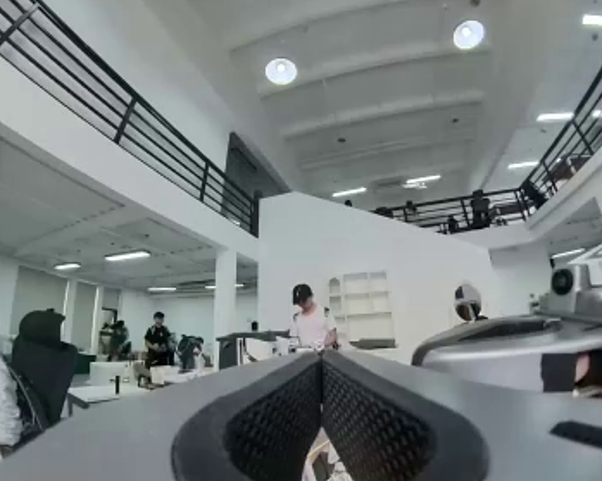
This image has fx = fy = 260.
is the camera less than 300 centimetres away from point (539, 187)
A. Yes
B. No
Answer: B
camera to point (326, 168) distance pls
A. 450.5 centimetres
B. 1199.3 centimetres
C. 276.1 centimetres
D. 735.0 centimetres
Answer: D
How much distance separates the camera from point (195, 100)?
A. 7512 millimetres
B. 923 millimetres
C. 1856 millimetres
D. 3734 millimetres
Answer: D
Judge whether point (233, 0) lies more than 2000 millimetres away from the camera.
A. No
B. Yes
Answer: B
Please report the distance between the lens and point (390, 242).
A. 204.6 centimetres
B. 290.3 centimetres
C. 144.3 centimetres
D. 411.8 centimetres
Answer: D
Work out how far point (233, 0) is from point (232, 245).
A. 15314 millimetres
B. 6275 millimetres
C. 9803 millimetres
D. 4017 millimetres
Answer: D
